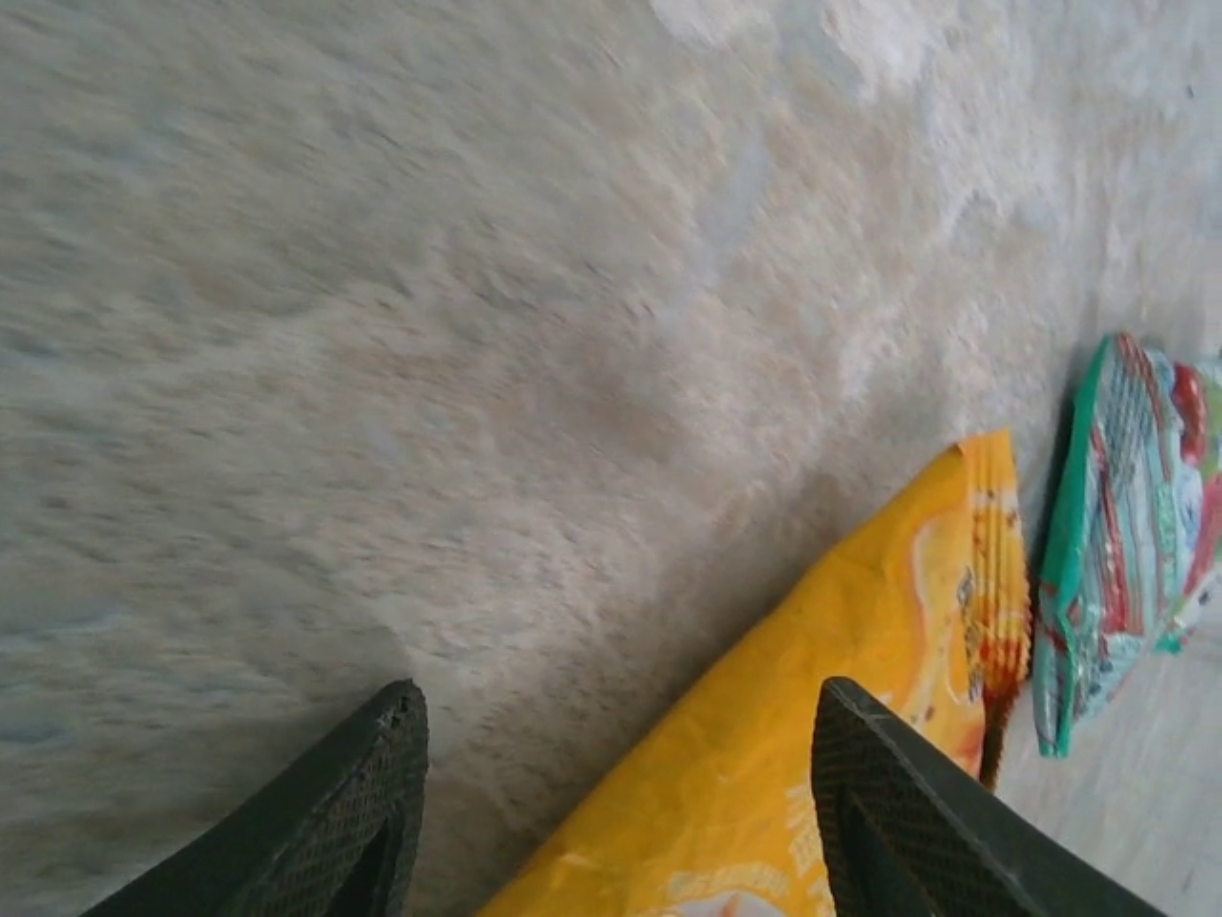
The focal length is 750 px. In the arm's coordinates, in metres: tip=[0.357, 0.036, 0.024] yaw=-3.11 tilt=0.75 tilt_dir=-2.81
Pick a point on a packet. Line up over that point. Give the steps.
Packet: at (1135, 535)
Going straight down, the gripper lands at: (532, 662)
Gap right in the picture ≈ 0.195 m
Gap up in the picture ≈ -0.025 m (measured in the arm's xy plane; from this camera angle, the point appears above the landing spot)
Picture right, in the arm's axes = (cos(yaw), sin(yaw)) = (cos(-3.11), sin(-3.11)) = (-1.000, -0.032)
Picture up, in the arm's axes = (-sin(yaw), cos(yaw)) = (0.032, -1.000)
Move = gap right × picture right + gap up × picture up = 0.195 × (-1.000, -0.032) + (-0.025) × (0.032, -1.000) = (-0.196, 0.019) m
New position = tip + move = (0.357, 0.036) + (-0.196, 0.019) = (0.161, 0.055) m
Length of the move = √((-0.196)² + 0.019²) = 0.197 m
Lined up before moving (within 0.02 m)? 0.197 ≥ 0.02, so no
